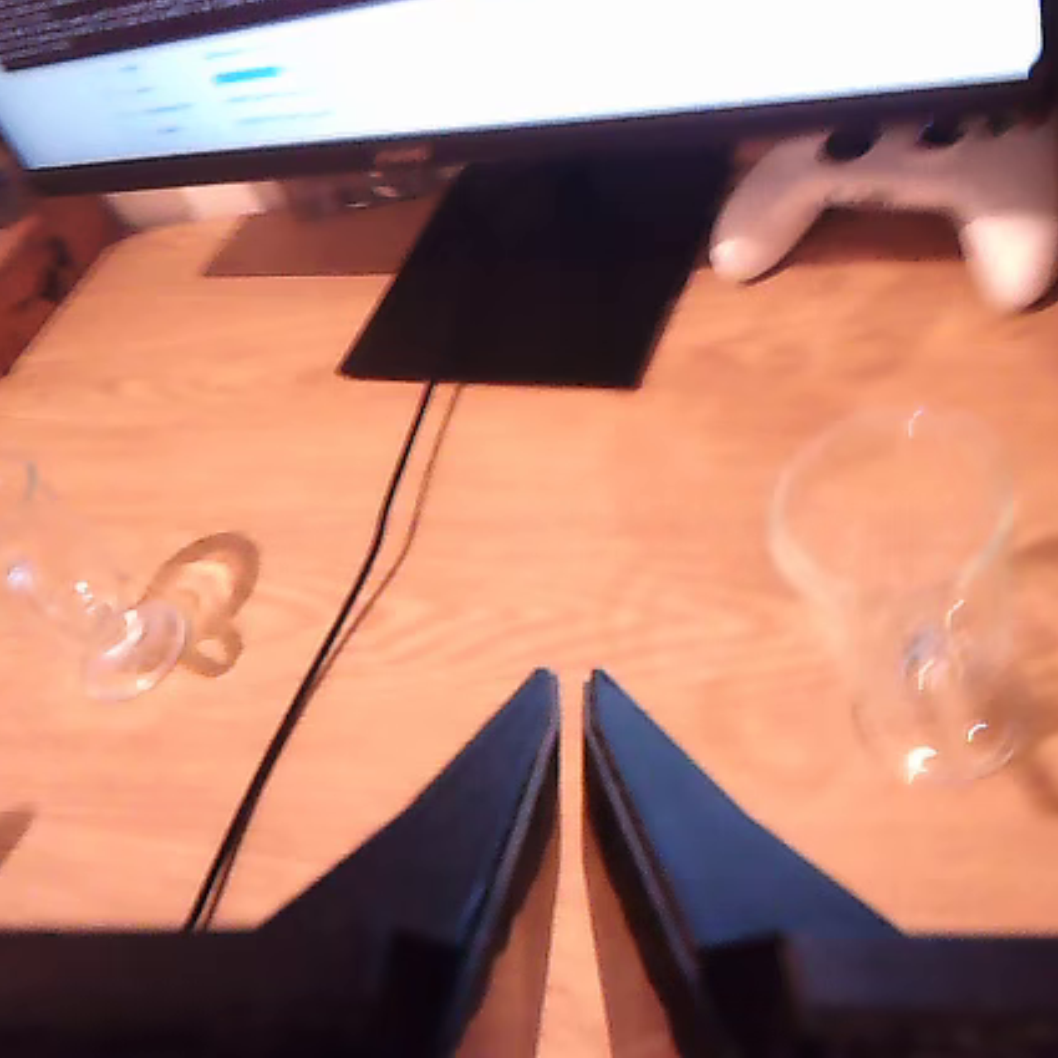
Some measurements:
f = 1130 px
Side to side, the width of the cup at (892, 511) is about 7.1 cm.
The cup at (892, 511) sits 43.9 cm from the camera.
